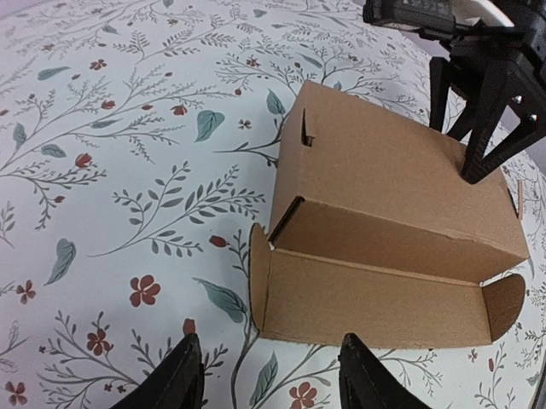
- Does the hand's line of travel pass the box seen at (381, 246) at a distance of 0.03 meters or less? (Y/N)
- N
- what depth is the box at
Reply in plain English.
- Close to 0.146 meters.
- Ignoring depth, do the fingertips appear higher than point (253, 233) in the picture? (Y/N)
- N.
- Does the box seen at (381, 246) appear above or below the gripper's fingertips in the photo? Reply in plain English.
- The box seen at (381, 246) appears above the gripper's fingertips in the photo.
